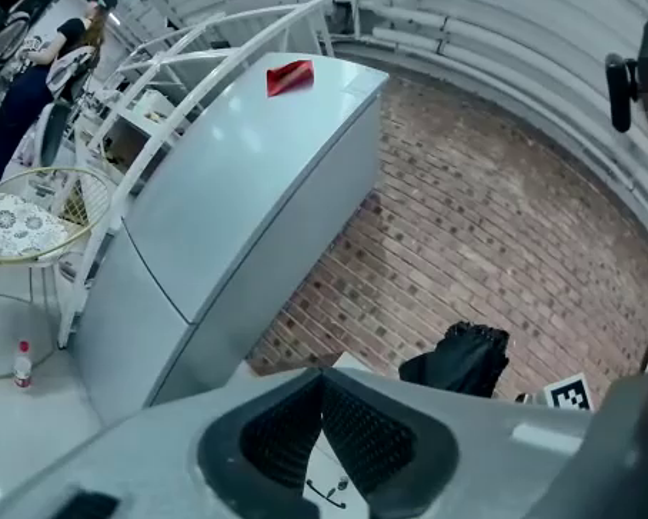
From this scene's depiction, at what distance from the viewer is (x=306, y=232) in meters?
0.723

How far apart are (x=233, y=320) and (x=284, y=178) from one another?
474 mm

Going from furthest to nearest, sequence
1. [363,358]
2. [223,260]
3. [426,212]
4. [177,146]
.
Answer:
1. [426,212]
2. [363,358]
3. [177,146]
4. [223,260]

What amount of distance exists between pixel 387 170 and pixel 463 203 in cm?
44.2

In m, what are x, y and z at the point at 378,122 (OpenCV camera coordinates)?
(0.194, -0.481, 0.674)

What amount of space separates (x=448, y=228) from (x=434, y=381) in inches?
37.26

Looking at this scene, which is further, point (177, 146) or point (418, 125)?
point (418, 125)

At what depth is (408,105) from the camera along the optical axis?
3.995 ft

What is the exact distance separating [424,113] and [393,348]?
4.643ft

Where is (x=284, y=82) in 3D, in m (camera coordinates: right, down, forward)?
(-0.119, -0.552, 0.556)

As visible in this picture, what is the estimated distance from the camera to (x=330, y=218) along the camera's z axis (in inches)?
32.62

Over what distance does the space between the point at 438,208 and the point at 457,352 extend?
3.173ft

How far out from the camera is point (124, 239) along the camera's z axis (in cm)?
57.1

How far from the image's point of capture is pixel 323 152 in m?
0.507

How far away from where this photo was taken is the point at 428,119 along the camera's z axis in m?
1.160

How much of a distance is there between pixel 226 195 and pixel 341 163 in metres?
0.360

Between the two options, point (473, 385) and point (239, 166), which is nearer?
point (473, 385)

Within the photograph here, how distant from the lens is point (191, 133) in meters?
0.612

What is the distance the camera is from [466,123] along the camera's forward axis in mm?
1104

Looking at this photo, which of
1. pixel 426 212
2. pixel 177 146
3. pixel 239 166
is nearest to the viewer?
pixel 239 166

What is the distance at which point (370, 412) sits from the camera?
0.228ft

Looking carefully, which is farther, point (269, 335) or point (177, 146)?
point (269, 335)

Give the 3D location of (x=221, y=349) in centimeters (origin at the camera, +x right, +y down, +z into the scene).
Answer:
(-36.9, 32.7, 70.3)
